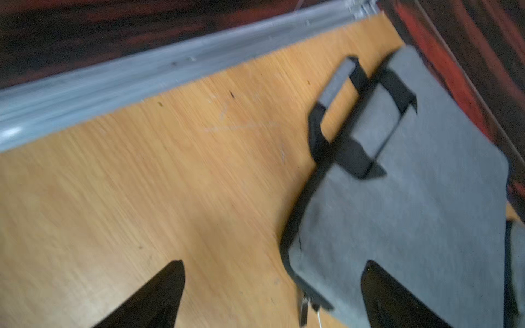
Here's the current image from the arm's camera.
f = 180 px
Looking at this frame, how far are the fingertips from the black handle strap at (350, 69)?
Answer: Looks like 28.8 cm.
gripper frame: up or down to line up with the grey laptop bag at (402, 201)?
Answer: For pointing at the grey laptop bag at (402, 201), the required vertical shift in gripper coordinates is down.
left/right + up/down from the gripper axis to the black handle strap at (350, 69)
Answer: It's 12.9 cm to the right and 8.3 cm up in the gripper's frame.
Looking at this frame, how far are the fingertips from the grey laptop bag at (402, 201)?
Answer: Looks like 18.7 cm.
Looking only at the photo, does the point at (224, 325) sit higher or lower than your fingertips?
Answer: In the photo, the point at (224, 325) appears lower than the fingertips.
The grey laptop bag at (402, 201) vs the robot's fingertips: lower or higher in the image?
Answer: In the image, the grey laptop bag at (402, 201) appears higher than the robot's fingertips.
